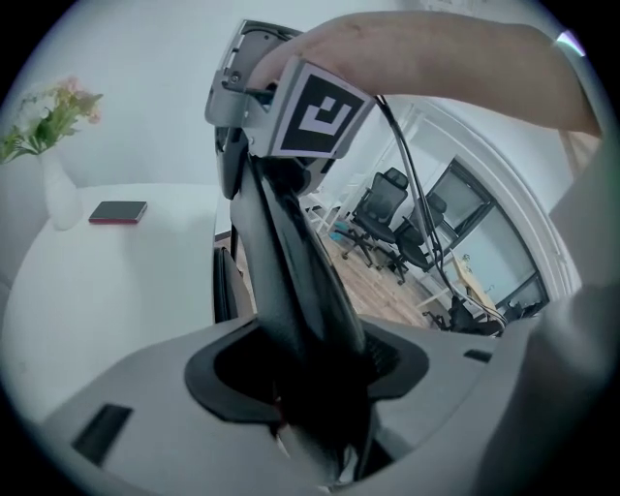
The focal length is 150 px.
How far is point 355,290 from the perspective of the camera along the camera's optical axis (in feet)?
4.702

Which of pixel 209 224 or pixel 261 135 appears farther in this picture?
pixel 209 224

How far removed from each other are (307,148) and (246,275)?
110.2cm

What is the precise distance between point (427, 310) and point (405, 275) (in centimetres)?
64.4

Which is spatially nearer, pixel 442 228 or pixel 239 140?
pixel 239 140

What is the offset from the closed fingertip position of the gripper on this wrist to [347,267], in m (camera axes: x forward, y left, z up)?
(1.509, -0.423, -0.197)

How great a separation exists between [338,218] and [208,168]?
77.41 inches

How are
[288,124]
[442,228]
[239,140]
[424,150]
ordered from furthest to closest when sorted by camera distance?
[442,228] → [424,150] → [239,140] → [288,124]

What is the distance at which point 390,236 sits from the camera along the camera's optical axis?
1470mm

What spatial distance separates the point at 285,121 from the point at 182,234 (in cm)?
30.7

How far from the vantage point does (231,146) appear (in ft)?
0.389

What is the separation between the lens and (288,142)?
0.095 metres

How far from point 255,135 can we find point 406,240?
2185 millimetres

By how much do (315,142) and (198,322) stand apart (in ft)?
0.838

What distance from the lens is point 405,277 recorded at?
6.717 ft

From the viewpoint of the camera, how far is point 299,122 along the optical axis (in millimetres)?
85

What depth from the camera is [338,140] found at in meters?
0.124

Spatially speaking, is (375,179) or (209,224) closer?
(209,224)

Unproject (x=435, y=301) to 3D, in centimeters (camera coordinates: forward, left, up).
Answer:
(197.7, -218.8, -97.3)

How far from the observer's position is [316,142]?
0.363 ft

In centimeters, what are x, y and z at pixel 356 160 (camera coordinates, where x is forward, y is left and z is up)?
(201.6, -72.1, 133.1)

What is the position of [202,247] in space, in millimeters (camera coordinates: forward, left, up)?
(252, 211, -3)

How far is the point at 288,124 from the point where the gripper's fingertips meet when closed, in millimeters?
141

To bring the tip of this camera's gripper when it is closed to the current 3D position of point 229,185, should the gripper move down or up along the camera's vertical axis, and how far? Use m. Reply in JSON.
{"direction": "up", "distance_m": 0.124}

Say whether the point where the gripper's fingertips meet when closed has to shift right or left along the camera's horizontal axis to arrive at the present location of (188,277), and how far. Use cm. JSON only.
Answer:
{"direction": "left", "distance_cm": 20.7}

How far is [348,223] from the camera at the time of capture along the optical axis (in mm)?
2333

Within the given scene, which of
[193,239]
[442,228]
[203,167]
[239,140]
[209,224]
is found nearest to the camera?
[239,140]
